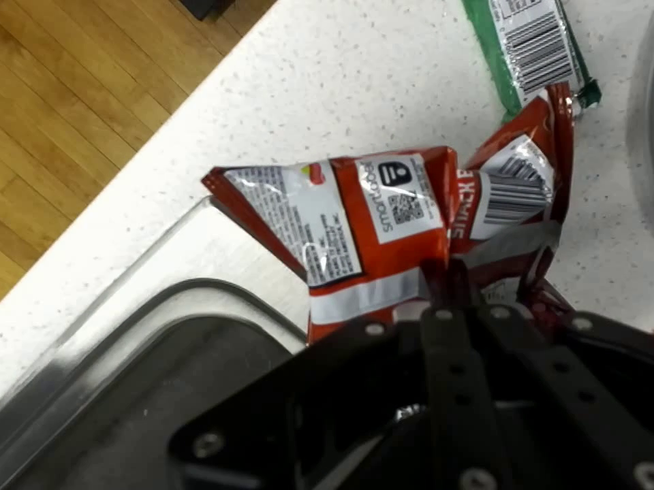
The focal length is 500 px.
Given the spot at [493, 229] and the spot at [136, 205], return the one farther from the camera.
the spot at [136, 205]
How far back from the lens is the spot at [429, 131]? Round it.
27cm
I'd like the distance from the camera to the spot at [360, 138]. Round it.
28cm
